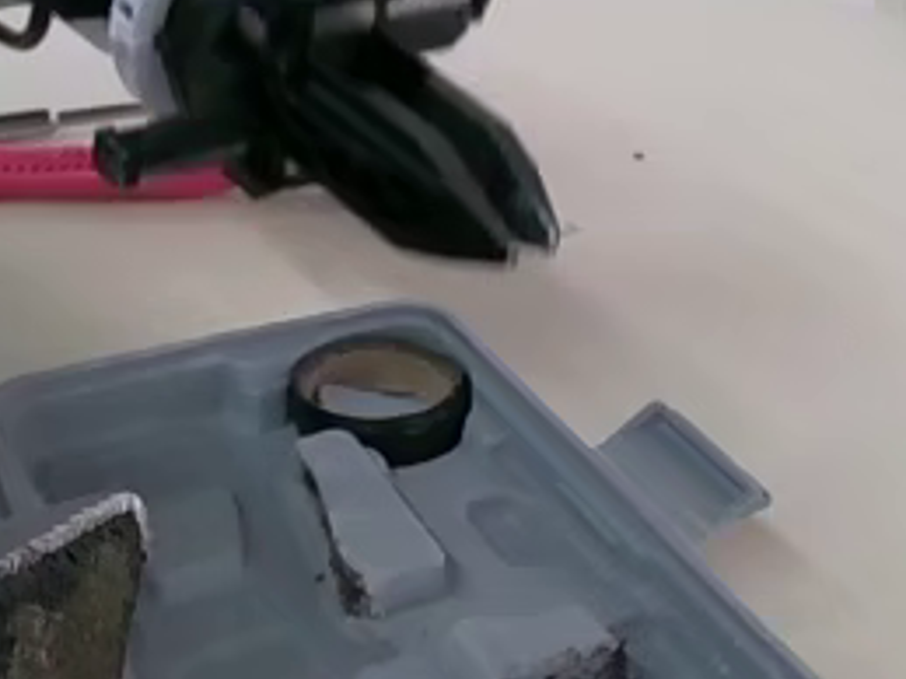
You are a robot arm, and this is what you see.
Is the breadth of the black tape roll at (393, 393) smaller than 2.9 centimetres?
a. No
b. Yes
a
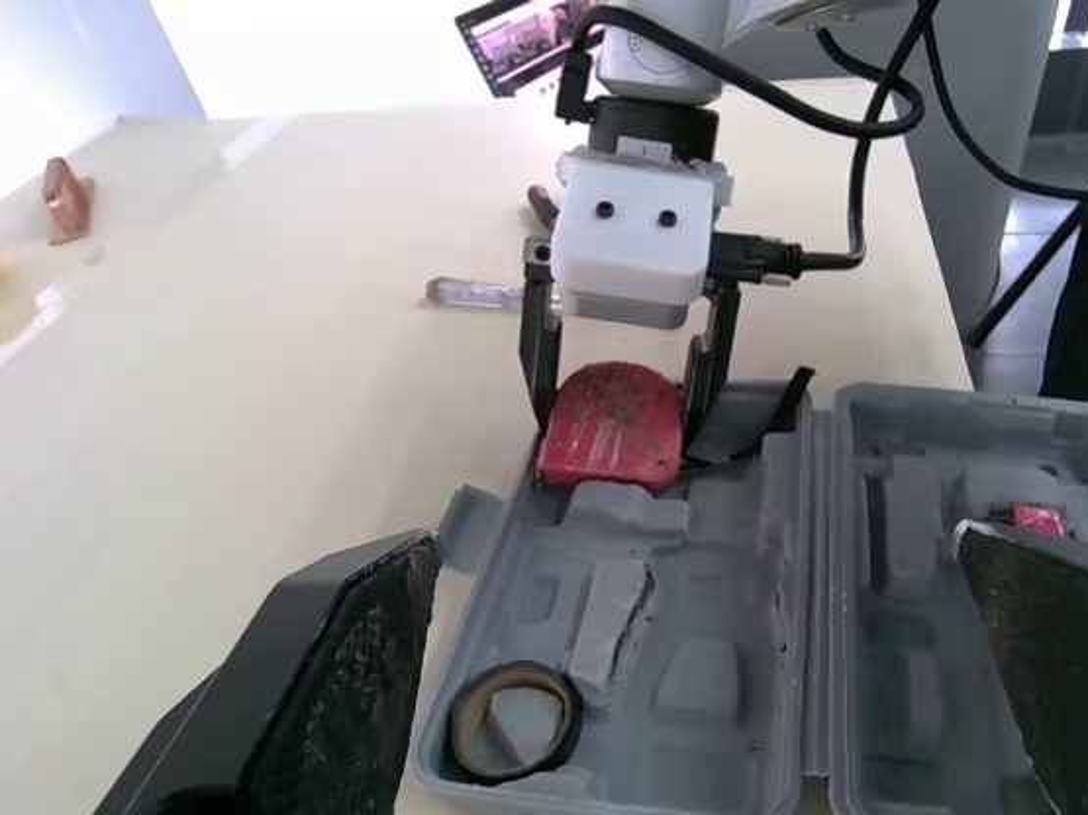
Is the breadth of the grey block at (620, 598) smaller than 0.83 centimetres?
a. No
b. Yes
a
